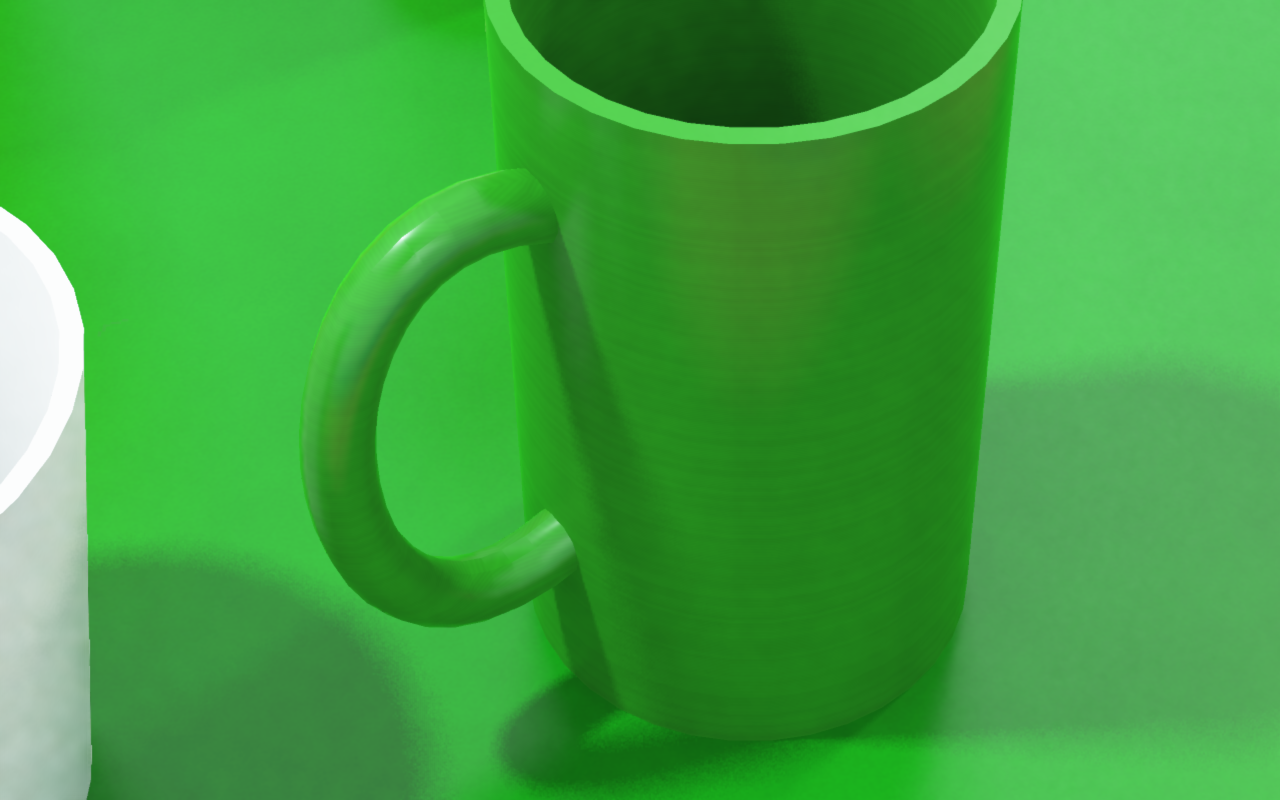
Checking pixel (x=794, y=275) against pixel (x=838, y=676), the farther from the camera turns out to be pixel (x=838, y=676).
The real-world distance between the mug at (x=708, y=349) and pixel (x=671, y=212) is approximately 0.023 meters.
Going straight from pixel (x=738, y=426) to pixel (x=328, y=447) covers 0.053 meters.
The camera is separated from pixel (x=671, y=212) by 0.329 meters.
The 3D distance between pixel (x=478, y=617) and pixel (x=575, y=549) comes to 0.017 meters.
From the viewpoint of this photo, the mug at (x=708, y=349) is 0.343 meters away.
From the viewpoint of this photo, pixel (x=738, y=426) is 0.353 meters away.
